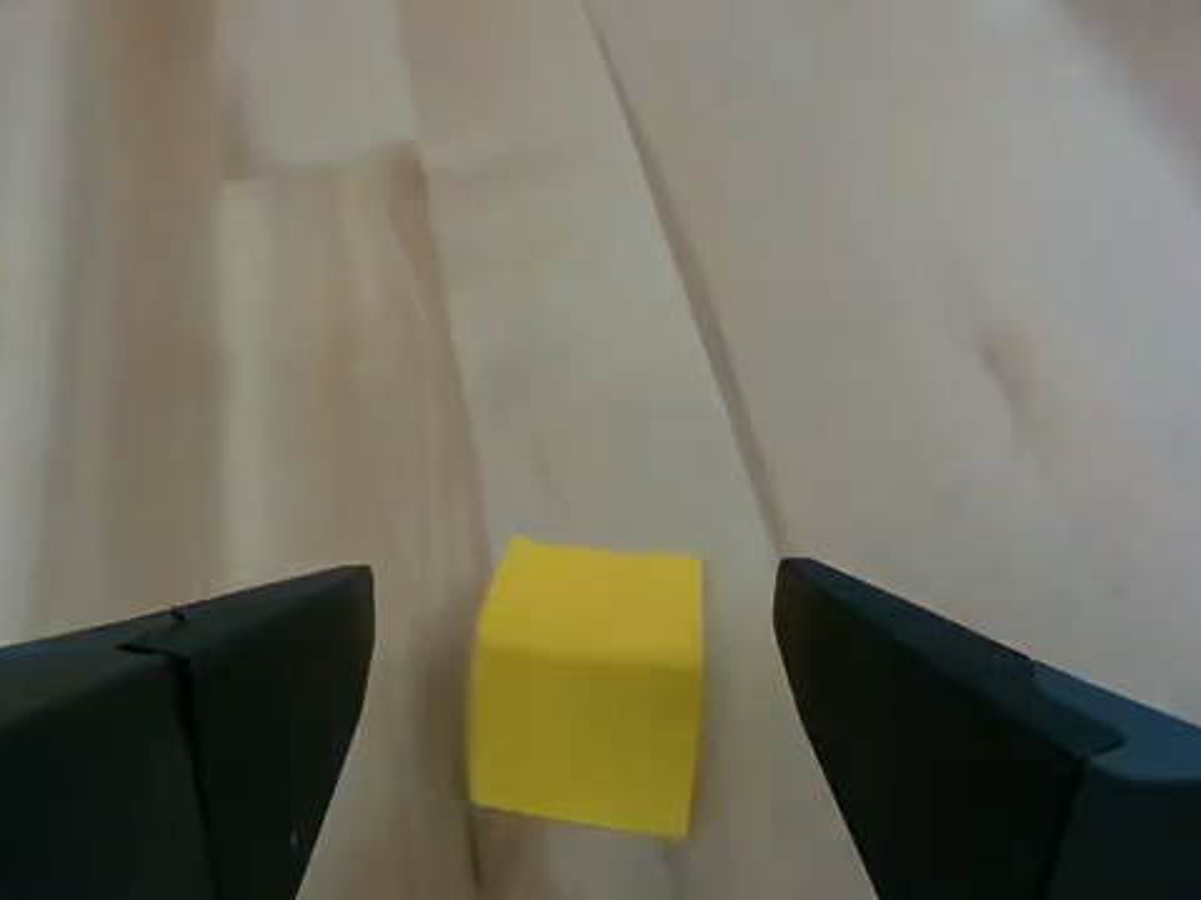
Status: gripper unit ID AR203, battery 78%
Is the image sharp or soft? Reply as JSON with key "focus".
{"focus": "soft"}
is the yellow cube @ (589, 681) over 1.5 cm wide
Yep
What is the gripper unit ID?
AR203
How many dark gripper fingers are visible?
Two fingers
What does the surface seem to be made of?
The surface seems to be made of wood.
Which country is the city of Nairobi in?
Nairobi is in Kenya.
